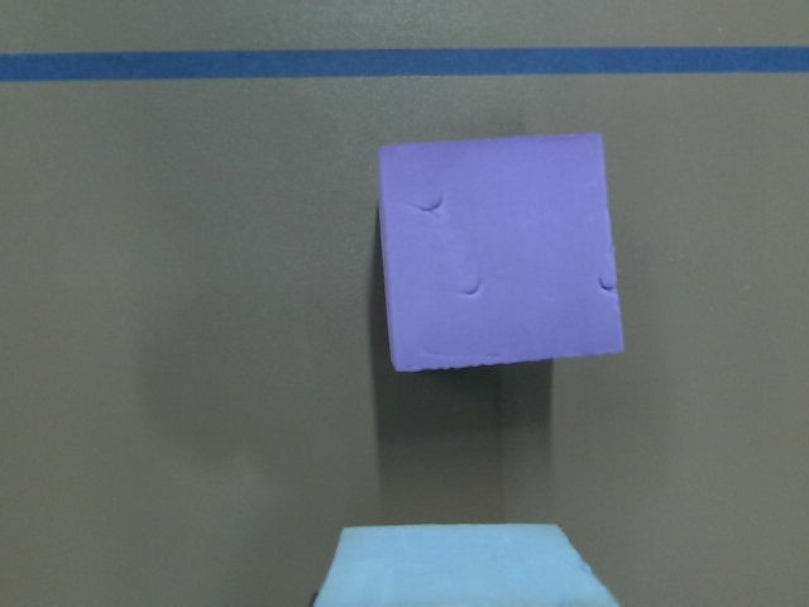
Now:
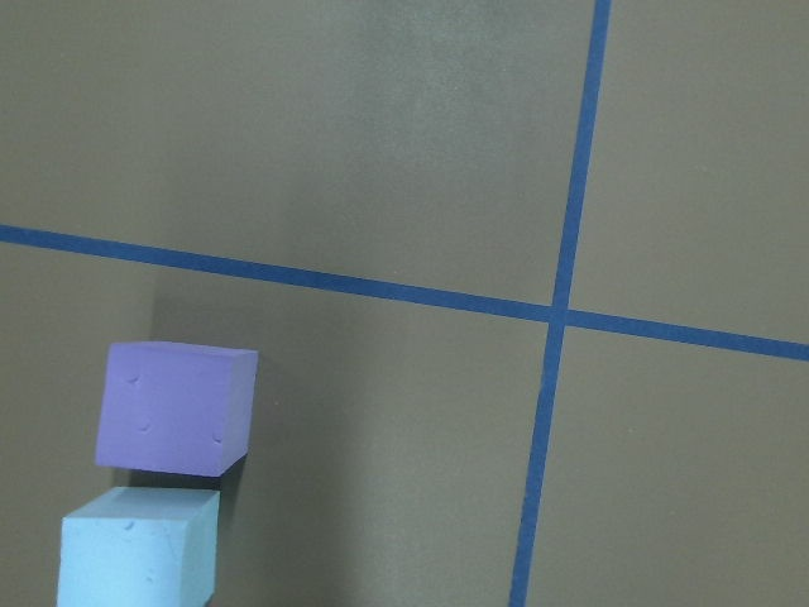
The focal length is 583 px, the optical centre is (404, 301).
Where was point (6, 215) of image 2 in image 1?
[89, 39]
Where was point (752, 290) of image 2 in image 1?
out of view
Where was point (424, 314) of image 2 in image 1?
[774, 84]
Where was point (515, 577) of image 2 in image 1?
out of view
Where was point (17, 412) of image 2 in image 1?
[172, 355]
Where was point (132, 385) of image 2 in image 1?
[433, 215]
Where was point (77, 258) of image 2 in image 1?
[220, 88]
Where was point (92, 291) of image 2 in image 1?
[255, 137]
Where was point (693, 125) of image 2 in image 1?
out of view
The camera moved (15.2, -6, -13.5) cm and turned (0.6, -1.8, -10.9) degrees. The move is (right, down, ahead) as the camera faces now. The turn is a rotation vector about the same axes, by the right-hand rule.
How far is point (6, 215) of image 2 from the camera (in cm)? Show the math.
In image 1: (89, 39)
Lens distortion: small
With the camera's turn undone = (89, 39) rotated by (-0.6, 1.8, 10.9) degrees = (167, -2)
Disparity in y = -2 - 215 = -217 px
Pixels from centre = -2 - 301 = -303 px
Depth = (focal length * move down - pixels from centre * move ahead) / disparity = (583 * (-6) - (-303) * (-13.5)) / (-217) = (-3498 - 4090.5) / (-217) = -7588.5 / (-217) = 35.0 cm
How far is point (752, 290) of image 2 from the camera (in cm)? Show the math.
In image 1: out of view, so can't triangulate
Depth: about 36.3 cm
